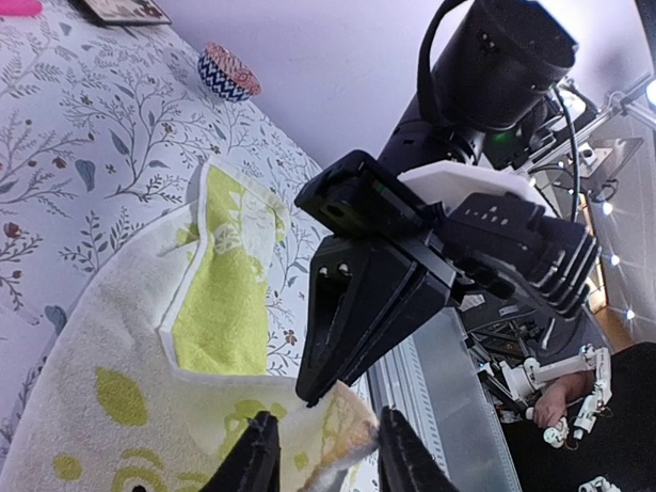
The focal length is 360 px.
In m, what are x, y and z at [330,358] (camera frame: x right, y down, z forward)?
(0.001, 0.048, 0.152)

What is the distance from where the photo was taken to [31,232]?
17.6cm

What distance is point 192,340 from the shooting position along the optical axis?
22.6cm

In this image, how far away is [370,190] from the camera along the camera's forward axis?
15.0 cm

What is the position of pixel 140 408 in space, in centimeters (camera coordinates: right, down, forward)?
(-10.9, 9.5, 17.8)

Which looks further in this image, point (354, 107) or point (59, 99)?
point (354, 107)

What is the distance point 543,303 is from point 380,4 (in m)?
0.681

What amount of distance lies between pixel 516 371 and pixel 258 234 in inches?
40.90

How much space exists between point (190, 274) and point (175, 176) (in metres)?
0.123

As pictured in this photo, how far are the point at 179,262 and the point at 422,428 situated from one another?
37.8 centimetres

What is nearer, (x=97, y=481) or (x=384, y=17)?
(x=97, y=481)

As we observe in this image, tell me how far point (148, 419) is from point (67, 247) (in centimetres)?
12.1

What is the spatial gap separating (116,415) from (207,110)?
427 millimetres

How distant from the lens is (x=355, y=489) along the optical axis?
276mm

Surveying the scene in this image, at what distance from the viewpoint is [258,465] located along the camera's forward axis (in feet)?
0.227

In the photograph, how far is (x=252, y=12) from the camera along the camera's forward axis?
57.3 cm

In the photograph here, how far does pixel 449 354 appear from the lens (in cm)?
74.5

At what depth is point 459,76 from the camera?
15.8cm

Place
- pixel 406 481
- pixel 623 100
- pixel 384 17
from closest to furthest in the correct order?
pixel 406 481 < pixel 384 17 < pixel 623 100

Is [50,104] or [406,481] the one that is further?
[50,104]

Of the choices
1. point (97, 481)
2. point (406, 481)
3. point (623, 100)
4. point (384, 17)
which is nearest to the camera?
point (406, 481)

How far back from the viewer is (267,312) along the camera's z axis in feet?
1.015

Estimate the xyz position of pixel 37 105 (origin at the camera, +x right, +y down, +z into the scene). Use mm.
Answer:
(-241, -116, 220)
